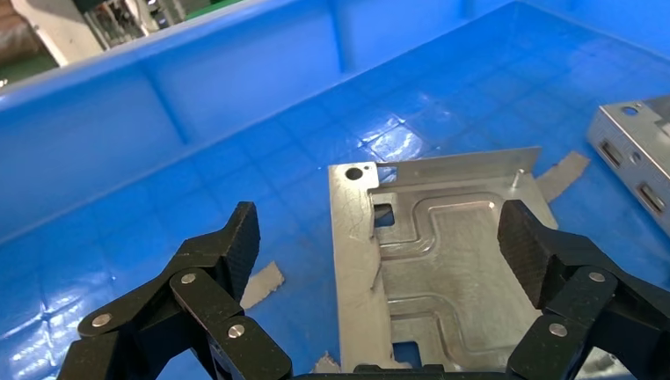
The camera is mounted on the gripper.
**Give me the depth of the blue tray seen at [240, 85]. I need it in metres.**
0.365

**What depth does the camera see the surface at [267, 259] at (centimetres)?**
28.9

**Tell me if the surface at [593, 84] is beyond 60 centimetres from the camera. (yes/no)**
No

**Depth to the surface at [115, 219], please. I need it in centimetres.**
33.6

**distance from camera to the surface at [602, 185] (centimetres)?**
29.2

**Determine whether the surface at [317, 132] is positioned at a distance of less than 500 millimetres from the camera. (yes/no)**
Yes

